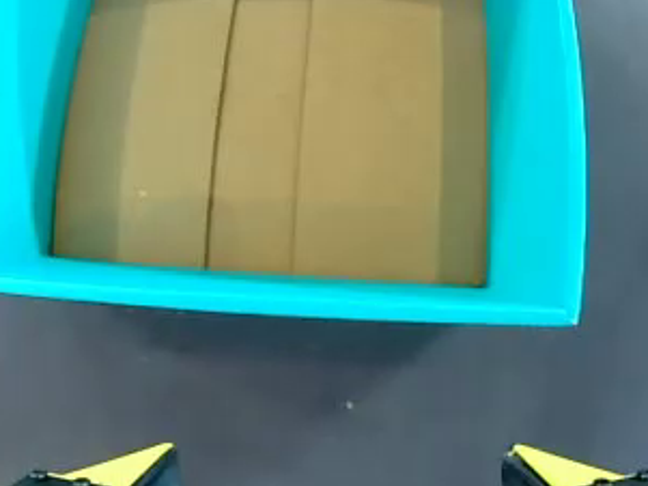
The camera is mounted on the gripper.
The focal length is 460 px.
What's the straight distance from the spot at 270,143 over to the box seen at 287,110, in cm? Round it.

approx 3cm

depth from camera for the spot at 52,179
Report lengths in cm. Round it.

About 34cm.

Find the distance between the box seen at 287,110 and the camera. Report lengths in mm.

The box seen at 287,110 sits about 341mm away.

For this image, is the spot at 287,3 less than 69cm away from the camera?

Yes.

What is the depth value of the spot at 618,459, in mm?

The spot at 618,459 sits about 331mm away.

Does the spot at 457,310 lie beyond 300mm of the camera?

No.

